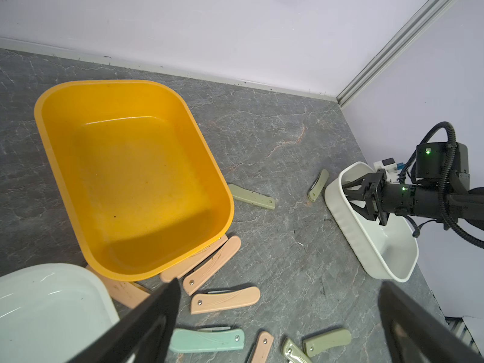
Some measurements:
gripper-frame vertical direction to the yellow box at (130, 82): Up.
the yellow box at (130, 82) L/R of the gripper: Left.
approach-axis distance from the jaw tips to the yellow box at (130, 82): 25 centimeters.
